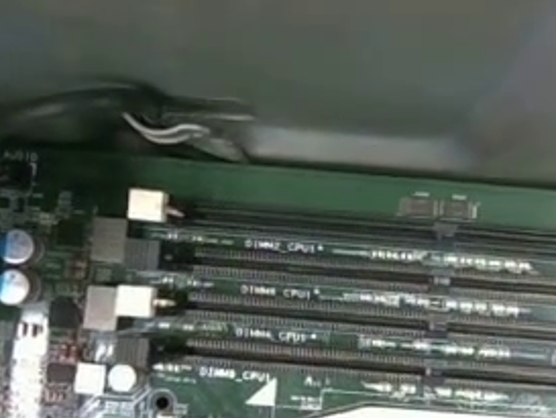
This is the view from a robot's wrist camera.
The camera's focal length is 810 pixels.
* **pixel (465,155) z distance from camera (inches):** 6.8
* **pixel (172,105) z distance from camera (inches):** 6.3
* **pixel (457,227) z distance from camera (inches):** 7.2
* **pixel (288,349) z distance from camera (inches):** 7.2
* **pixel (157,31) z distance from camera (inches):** 4.4
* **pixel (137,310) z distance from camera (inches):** 6.6
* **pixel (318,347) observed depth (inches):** 7.2
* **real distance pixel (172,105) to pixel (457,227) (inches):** 2.8
